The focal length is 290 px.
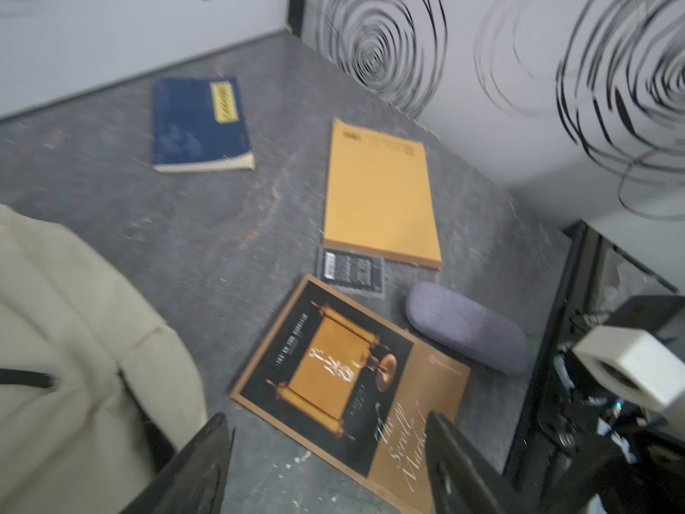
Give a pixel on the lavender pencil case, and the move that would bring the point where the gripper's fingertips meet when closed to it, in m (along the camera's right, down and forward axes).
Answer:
(469, 327), offset (0.152, 0.025, 0.248)

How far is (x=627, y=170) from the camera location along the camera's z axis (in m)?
0.490

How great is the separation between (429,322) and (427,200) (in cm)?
21.3

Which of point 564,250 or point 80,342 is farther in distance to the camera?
point 564,250

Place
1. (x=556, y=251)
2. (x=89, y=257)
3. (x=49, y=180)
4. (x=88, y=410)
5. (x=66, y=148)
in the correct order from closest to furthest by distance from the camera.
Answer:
(x=88, y=410) < (x=89, y=257) < (x=49, y=180) < (x=66, y=148) < (x=556, y=251)

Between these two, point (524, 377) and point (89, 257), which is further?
point (524, 377)

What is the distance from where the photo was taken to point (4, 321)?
8.91 inches

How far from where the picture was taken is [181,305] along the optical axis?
303 millimetres

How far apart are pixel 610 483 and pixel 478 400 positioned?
6.54 inches

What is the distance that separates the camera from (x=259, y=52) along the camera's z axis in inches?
22.59

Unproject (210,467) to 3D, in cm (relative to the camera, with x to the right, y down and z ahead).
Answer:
(-3.6, 5.3, 7.6)

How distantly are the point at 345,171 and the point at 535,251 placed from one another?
0.339 meters

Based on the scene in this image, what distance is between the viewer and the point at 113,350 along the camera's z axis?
0.813 feet

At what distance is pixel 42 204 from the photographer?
1.034 feet

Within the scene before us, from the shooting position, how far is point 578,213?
0.562m

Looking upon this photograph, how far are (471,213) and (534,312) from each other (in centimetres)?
17.0

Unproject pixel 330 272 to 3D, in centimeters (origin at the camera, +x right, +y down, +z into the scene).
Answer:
(-1.5, 1.8, 36.0)

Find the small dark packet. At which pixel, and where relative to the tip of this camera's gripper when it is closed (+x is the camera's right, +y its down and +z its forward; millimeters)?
(353,269), offset (18, -37, 276)

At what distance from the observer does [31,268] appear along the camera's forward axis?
9.89 inches

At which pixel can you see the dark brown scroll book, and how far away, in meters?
(348,378), 0.299 meters
